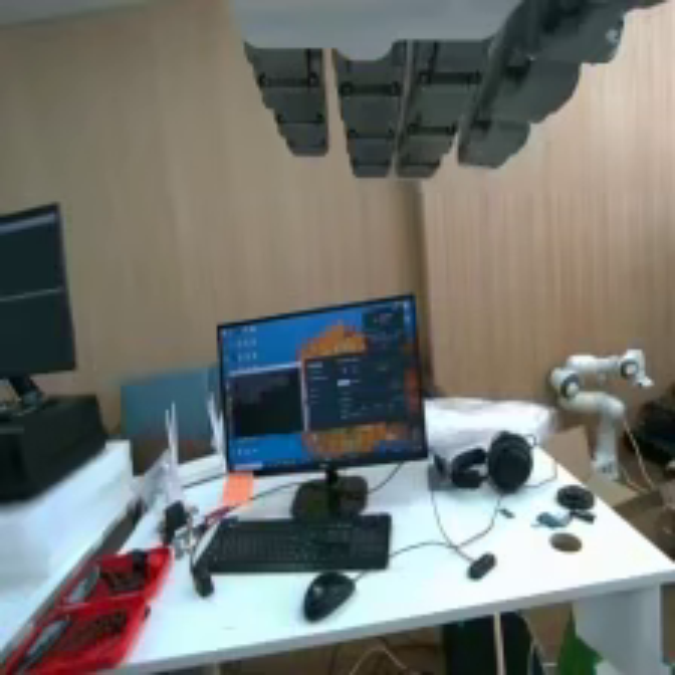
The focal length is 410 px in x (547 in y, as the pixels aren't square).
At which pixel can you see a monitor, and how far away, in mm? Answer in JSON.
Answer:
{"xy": [323, 384], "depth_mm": 1101}

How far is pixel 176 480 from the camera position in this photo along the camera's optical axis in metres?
1.251

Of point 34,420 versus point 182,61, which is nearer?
point 34,420

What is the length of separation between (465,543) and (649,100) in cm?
269.7

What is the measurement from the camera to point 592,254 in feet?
8.466

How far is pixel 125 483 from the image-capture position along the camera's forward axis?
1.296 metres

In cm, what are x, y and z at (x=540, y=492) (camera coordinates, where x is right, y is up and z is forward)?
(49.2, -29.3, 101.6)

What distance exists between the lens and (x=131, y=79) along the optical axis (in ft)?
8.368

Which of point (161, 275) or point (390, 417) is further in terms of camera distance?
point (161, 275)

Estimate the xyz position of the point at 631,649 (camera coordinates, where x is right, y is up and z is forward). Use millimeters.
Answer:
(532, -435, 755)

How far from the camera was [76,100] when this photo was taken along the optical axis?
2.551 meters

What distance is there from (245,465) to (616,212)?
2591 mm

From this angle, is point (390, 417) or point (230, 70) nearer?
point (390, 417)

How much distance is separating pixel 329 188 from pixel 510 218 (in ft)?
3.712

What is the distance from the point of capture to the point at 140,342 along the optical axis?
2704 millimetres

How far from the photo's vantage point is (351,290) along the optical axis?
2713 millimetres

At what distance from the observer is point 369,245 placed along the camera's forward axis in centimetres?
269.3

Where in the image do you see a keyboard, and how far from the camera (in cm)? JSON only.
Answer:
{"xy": [296, 543], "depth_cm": 94.9}

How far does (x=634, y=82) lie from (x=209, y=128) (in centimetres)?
262.4
